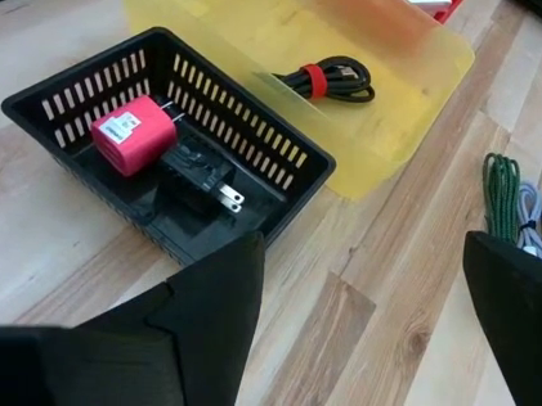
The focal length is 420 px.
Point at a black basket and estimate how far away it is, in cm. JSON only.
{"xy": [151, 66], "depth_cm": 28.8}
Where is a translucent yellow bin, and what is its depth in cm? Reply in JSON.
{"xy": [273, 5], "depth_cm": 41.9}
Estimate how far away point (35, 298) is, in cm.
22.2
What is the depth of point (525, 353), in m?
0.079
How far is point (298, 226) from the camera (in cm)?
29.9
